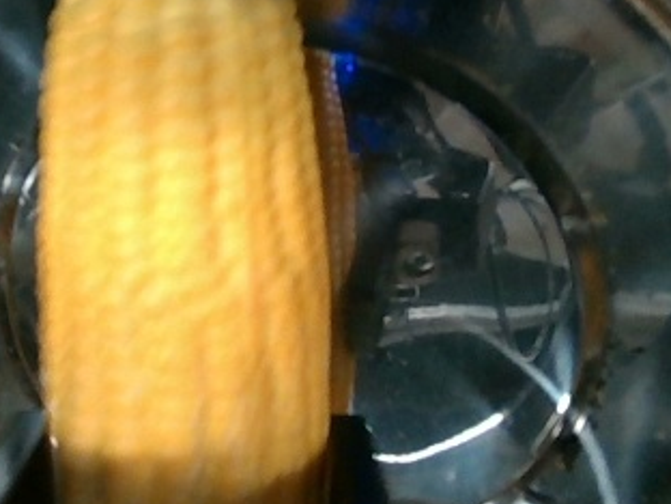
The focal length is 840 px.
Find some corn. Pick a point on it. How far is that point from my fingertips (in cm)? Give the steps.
Where the fingertips would meet: at (195, 459), depth ~ 16.4 cm
Corn: at (186, 294), depth ~ 13.3 cm
Ahead = object depth - fingertip depth = 13.3 - 16.4 = -3.1 cm
Right of the fingertips ~ 0.1 cm
Down from the fingertips ~ -3.8 cm
Straight-line distance = sqrt(ahead**2 + right**2 + down**2) = sqrt((-3.1)**2 + 0.1**2 + (-3.8)**2) = 4.9 cm
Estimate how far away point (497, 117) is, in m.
0.211
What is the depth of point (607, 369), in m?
0.216
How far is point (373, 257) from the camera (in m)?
0.216
